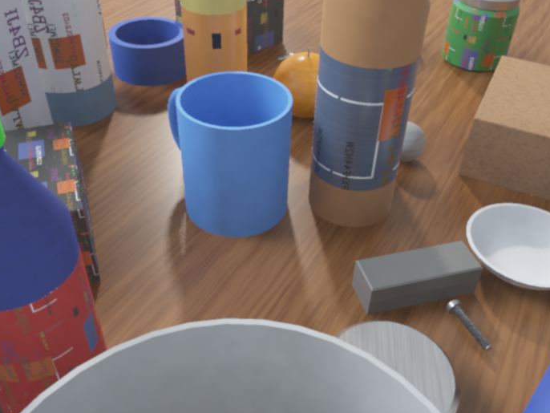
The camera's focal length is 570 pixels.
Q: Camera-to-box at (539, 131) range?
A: 50.1 cm
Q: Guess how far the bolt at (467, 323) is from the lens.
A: 40.7 cm
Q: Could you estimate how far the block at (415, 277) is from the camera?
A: 41.2 cm
